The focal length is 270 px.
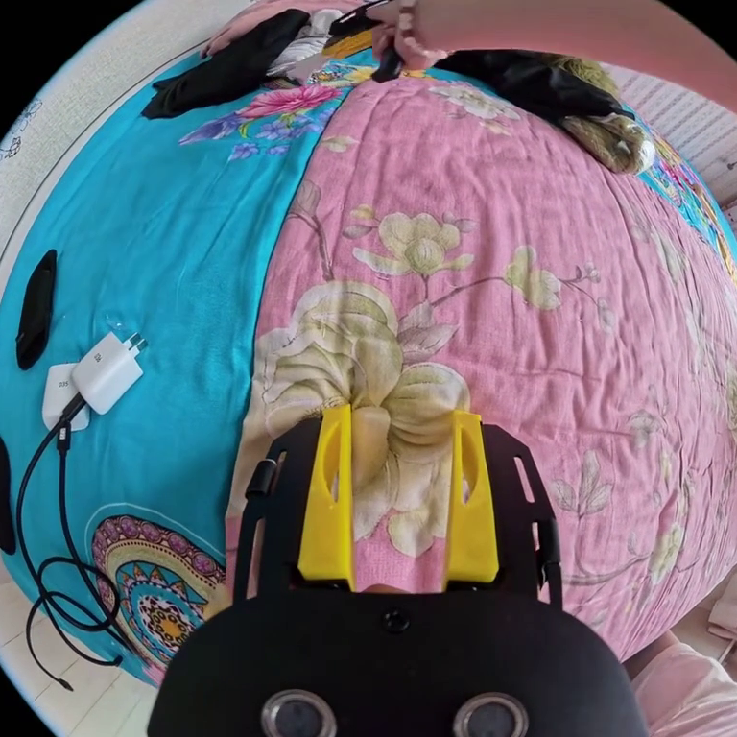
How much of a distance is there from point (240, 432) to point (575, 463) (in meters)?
0.236

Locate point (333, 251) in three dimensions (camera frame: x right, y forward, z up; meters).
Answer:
(-0.026, 0.187, 0.084)

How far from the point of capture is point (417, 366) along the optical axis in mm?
169

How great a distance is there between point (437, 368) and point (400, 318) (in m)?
0.042

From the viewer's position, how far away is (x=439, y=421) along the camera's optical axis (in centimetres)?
15.8

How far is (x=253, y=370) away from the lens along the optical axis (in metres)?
0.177

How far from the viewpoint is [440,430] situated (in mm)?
156

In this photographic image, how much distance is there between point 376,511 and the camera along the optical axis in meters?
0.139

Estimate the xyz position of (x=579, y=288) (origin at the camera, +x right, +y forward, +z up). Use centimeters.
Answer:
(18.1, 18.9, 7.9)

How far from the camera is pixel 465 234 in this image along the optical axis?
0.192 metres

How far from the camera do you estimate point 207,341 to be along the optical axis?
0.178m

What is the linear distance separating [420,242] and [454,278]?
0.124 feet

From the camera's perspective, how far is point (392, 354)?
0.174 meters

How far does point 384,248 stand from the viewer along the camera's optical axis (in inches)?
7.43

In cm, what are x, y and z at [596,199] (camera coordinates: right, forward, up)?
(27.5, 23.0, 23.3)

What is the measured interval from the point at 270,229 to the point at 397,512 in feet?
0.716

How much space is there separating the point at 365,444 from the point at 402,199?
0.627ft

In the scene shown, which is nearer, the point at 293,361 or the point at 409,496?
the point at 409,496

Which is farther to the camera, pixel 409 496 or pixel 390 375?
pixel 390 375

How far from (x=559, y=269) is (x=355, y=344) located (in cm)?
18.8
